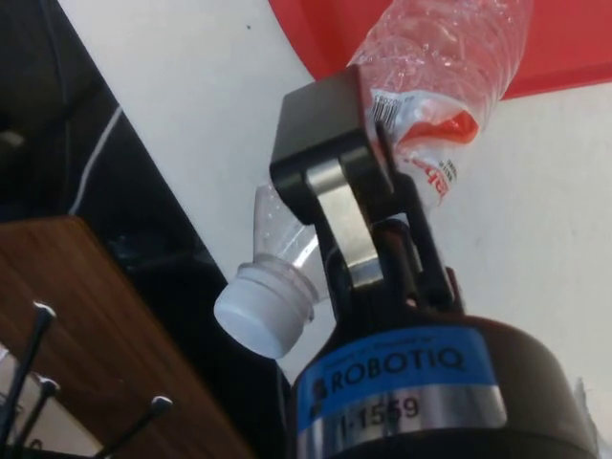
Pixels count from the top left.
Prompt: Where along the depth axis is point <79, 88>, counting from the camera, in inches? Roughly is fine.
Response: 64 in.

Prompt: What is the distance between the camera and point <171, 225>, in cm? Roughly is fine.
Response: 187 cm.

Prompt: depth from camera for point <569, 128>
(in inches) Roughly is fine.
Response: 18 in.

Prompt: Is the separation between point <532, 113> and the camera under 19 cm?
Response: No.

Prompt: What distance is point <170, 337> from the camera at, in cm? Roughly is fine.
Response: 92 cm.

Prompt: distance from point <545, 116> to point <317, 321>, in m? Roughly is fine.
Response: 0.37 m.

